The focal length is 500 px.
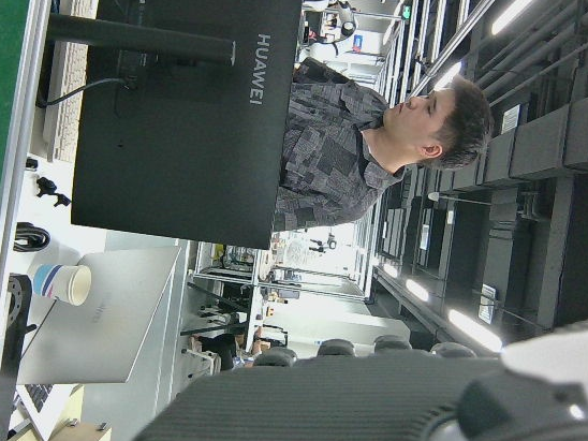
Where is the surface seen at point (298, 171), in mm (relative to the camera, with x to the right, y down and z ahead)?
(11, -114, 1155)

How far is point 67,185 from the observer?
917mm

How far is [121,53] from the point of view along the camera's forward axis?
776 mm

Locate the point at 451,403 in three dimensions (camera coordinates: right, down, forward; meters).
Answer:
(0.029, 0.034, 0.091)

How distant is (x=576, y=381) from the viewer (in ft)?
0.258

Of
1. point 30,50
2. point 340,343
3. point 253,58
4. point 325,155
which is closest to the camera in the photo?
point 340,343

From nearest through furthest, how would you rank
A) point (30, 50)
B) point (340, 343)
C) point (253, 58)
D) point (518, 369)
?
point (518, 369) < point (340, 343) < point (30, 50) < point (253, 58)

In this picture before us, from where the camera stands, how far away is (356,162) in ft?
3.803

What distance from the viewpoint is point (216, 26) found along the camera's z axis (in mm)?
775

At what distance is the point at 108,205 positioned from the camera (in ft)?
2.646

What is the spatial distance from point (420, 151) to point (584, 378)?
106.0cm

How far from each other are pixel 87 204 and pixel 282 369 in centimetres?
77.7

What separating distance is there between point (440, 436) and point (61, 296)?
0.894m

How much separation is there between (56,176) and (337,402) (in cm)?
90.6

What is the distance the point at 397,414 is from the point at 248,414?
0.028 metres

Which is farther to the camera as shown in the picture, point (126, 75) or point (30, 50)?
point (126, 75)

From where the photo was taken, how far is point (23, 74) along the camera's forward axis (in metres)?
0.328

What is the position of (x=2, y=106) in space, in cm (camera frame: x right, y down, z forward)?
(-18.2, -7.1, 30.9)

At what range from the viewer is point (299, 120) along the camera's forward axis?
3.832ft

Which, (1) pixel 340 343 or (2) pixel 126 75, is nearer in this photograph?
(1) pixel 340 343

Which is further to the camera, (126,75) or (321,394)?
(126,75)

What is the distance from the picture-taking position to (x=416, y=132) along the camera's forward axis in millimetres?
1081

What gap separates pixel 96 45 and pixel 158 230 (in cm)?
29.1
